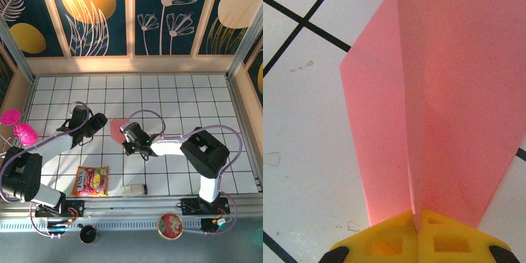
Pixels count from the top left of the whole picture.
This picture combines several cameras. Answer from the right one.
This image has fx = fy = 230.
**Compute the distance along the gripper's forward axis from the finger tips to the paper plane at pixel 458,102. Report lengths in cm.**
About 3.4 centimeters

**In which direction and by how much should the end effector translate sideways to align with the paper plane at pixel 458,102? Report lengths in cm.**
1.9 centimeters to the right

